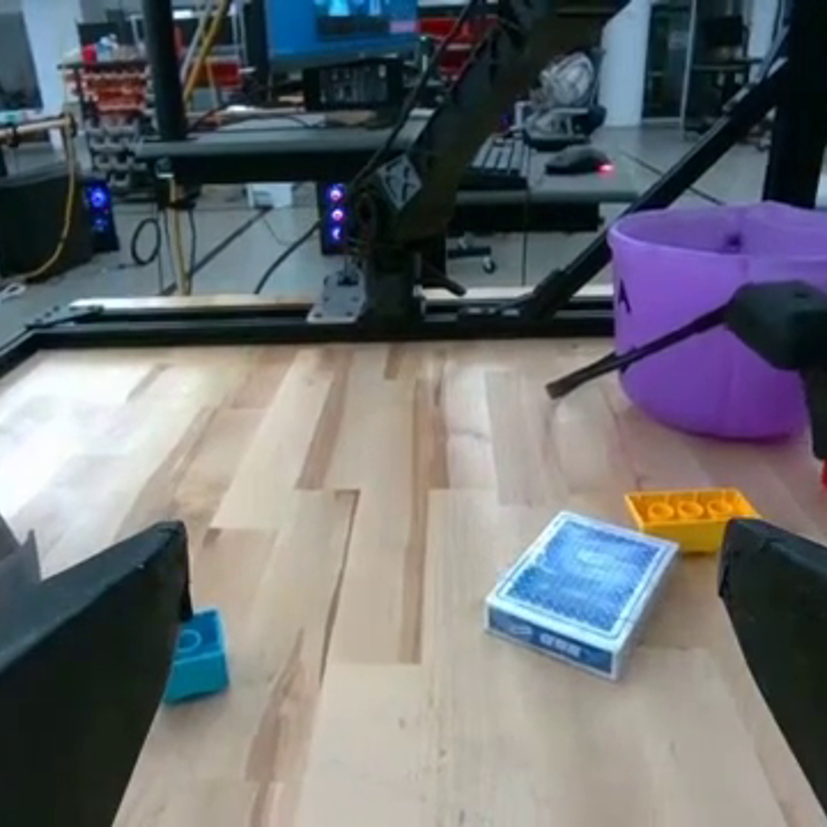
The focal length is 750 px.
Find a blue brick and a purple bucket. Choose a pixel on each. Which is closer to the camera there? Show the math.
Blue brick: at (198, 658), depth ≈ 32.0 cm
Purple bucket: at (690, 253), depth ≈ 45.9 cm
Depths: 32.0 < 45.9
Closer to the camera: blue brick
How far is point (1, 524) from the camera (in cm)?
36.2
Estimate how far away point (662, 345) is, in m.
0.484
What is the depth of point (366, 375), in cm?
65.6
